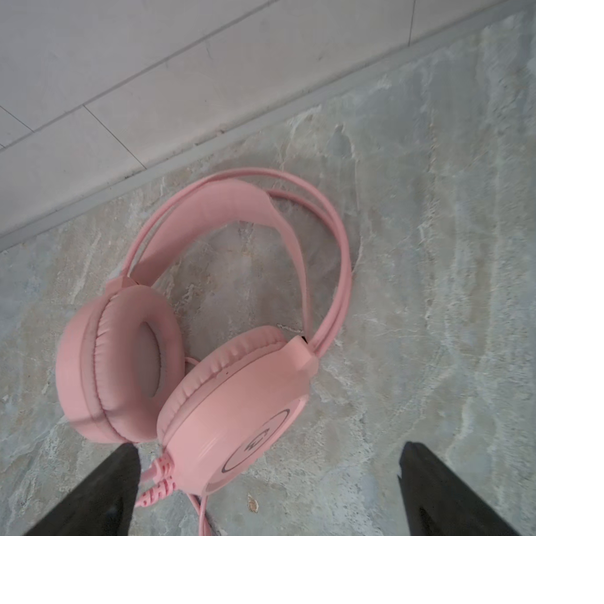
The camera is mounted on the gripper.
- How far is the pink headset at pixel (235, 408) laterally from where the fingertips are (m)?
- Left by 0.015m
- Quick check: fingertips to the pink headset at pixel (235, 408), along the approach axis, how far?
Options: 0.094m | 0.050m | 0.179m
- 0.050m
